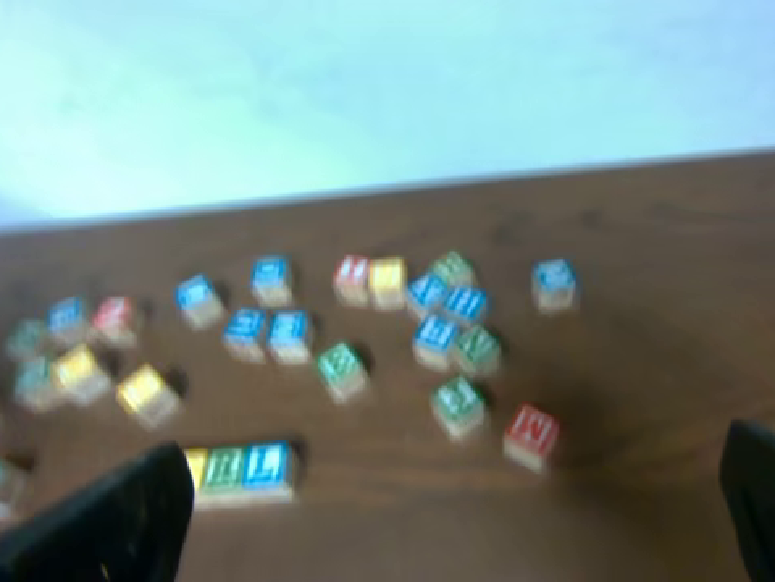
<question>will need to grip the red-M wooden cube at (532, 435), how wide is it
[cm]</question>
<answer>About 3.3 centimeters.</answer>
<question>Would you say the blue-edged cube at (197, 299) is wider than 2 centimeters? (yes/no)</question>
<answer>Yes.</answer>
<question>To grasp the green-N wooden cube at (341, 369), what opening width is needed in cm?</question>
<answer>About 3.2 centimeters.</answer>
<question>Give me the depth of the blue-edged cube at (197, 299). [cm]</question>
<answer>About 48.8 centimeters.</answer>
